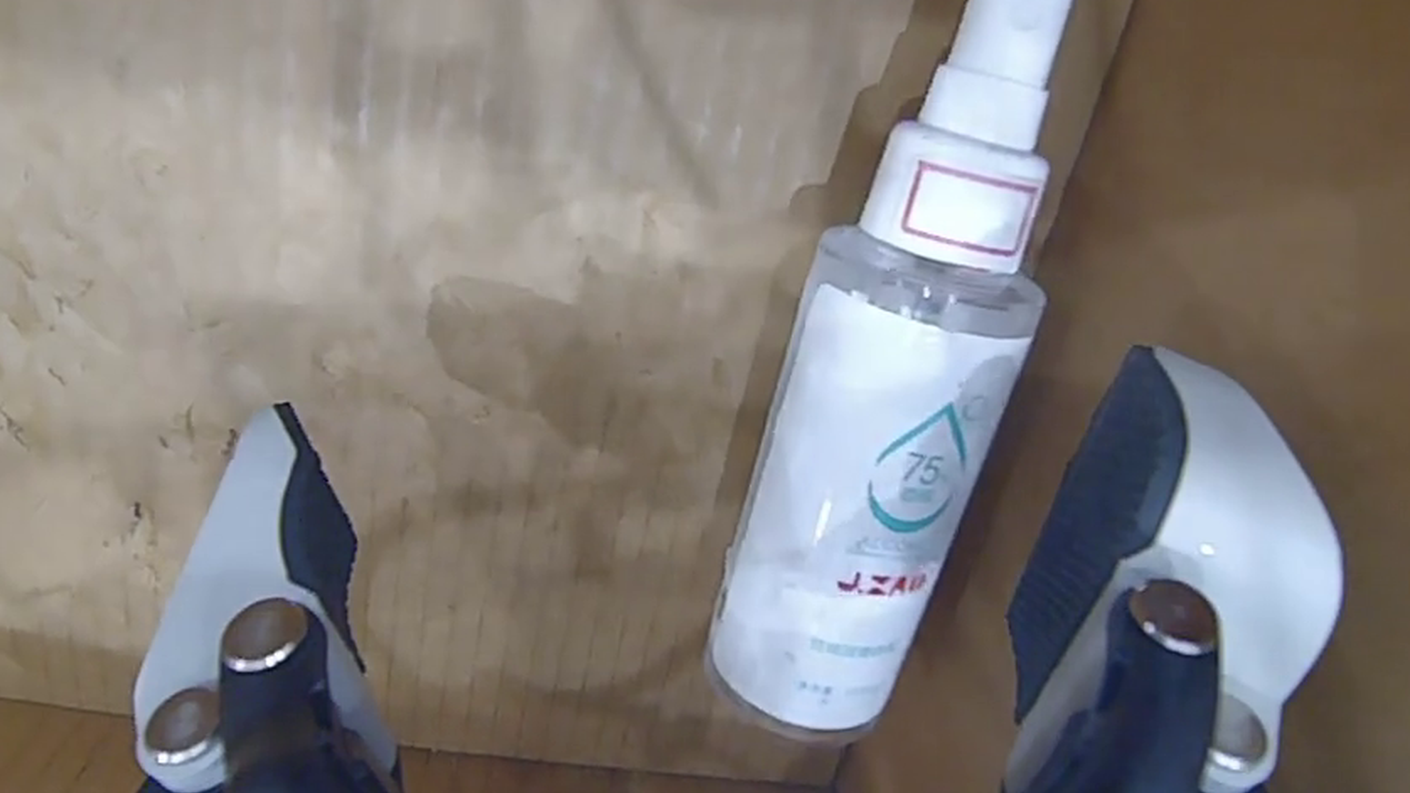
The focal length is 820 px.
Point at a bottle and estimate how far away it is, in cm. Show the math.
Pixel: (922, 308)
Edges: (798, 313), (1009, 388)
Size in the image = sqrt((1009 - 798)^2 + (388 - 313)^2) = 224 px
Real size ≈ 3.8 cm
Depth = focal length * real size / size in the image = 820 * 3.8 / 224 = 13.9 cm
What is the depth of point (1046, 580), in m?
0.094
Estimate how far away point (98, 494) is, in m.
0.163
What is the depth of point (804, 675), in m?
0.151
